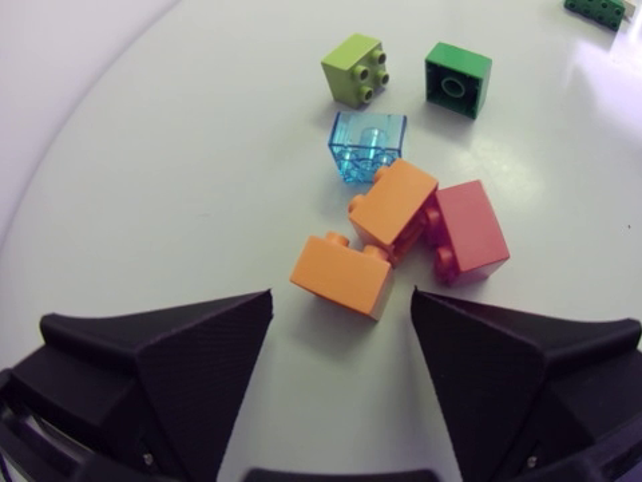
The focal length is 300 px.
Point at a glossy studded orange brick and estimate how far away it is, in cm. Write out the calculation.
Location: (343, 273)
Opposite edges: (332, 302), (354, 249)
Apparent size = sqrt((354 - 332)**2 + (302 - 249)**2) = 57 px
True size ~ 2.0 cm
Depth = focal length * true size / apparent size = 300 * 2.0 / 57 = 10.5 cm
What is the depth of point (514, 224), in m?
0.12
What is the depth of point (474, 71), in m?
0.12
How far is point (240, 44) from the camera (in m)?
0.23
